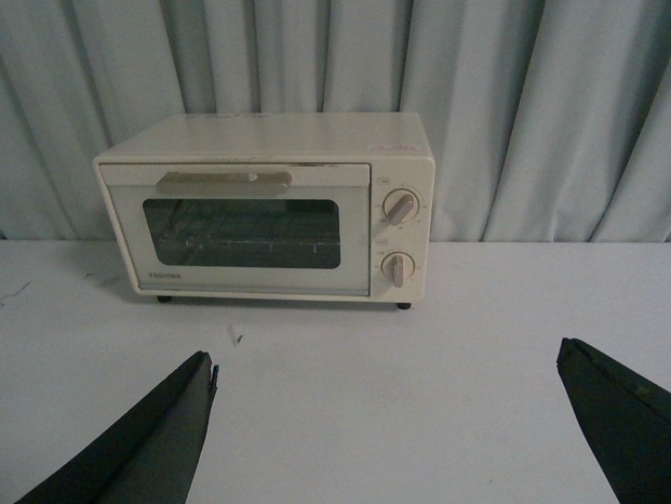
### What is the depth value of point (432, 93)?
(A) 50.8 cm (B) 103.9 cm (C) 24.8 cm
A

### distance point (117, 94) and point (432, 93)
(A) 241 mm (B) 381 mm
B

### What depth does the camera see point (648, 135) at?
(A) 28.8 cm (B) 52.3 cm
B

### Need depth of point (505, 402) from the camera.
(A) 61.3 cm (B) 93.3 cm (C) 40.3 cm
C

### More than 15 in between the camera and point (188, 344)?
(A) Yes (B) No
A

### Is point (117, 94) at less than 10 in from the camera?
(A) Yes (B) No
B

